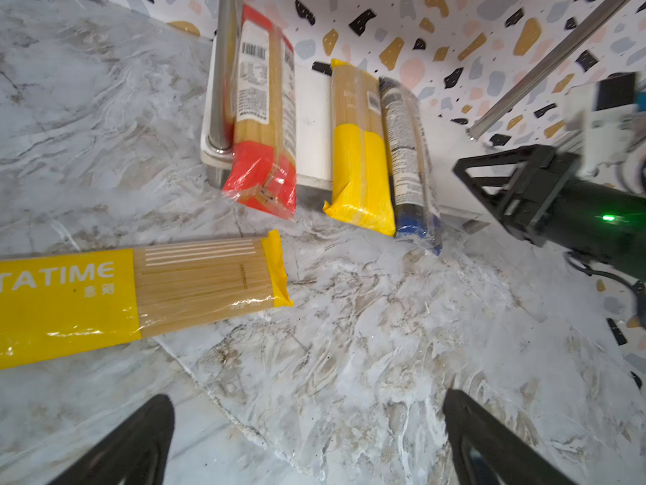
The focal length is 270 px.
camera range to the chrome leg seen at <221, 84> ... 9 inches
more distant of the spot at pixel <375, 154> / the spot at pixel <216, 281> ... the spot at pixel <375, 154>
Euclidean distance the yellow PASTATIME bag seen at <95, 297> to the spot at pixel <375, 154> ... 13 inches
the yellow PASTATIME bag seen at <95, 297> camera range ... 9 inches
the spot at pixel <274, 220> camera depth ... 14 inches
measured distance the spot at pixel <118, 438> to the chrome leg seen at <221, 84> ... 10 inches
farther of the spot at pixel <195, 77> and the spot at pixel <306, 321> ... the spot at pixel <195, 77>
